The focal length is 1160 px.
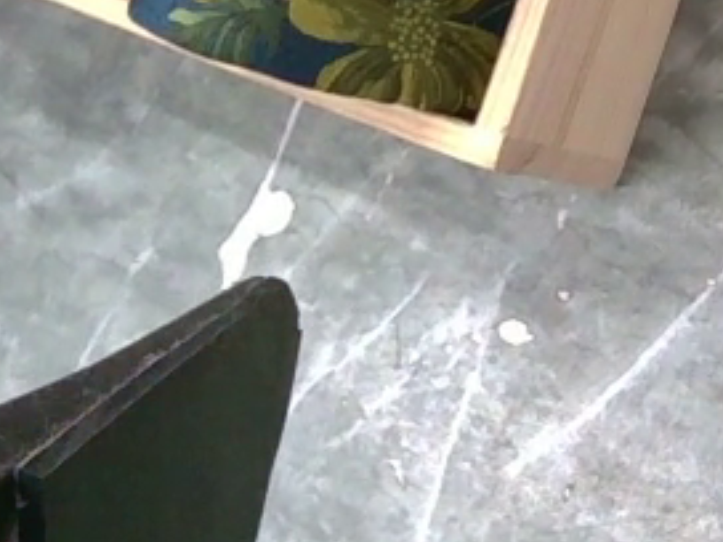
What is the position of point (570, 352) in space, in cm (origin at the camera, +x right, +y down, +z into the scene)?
(4.8, 1.8, 26.1)

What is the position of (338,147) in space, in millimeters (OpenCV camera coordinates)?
(-5, -32, 301)

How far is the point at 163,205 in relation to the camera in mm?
338

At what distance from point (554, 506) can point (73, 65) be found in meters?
0.199

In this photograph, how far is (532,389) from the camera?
0.266m

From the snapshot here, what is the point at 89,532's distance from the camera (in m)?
0.098

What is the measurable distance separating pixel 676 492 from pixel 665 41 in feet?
0.324

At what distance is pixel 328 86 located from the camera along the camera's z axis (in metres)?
0.206

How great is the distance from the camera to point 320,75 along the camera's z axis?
0.670 feet

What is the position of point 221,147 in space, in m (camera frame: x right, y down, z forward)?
(-0.036, -0.034, 0.325)

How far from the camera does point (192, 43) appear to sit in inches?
7.93

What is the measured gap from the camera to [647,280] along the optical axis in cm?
24.9

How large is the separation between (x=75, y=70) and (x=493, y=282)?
158mm

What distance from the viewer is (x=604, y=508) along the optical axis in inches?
10.05

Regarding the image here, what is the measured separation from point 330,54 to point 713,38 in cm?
9.0

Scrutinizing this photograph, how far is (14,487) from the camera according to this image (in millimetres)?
89

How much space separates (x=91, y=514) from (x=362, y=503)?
0.661 ft

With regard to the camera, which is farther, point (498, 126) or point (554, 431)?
point (554, 431)

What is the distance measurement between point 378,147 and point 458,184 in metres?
0.026
